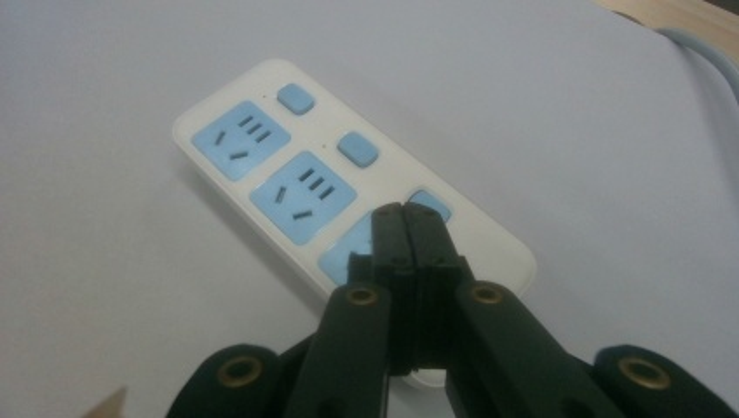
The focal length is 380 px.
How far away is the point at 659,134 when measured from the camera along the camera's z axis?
0.220 metres

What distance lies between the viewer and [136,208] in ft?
0.618

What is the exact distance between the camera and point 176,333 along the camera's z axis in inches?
6.44

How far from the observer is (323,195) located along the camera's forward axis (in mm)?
161

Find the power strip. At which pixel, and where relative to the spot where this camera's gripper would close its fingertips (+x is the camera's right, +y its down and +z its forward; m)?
(288, 175), offset (-0.044, -0.021, 0.053)

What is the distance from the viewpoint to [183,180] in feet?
0.643

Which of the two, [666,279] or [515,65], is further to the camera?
[515,65]

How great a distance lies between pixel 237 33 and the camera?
24.3 cm

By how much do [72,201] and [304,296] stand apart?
0.128 metres

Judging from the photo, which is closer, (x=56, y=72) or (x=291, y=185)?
(x=291, y=185)

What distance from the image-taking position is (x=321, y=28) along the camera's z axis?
0.812ft

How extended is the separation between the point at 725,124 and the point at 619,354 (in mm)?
252

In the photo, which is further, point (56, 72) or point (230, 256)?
point (56, 72)

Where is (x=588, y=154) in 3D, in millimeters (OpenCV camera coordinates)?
(124, -31, 212)

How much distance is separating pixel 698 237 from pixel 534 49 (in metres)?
0.144

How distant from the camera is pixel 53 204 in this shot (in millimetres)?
188

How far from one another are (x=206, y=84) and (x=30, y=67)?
0.106m

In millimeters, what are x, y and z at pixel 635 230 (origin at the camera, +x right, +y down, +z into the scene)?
(137, 11, 193)
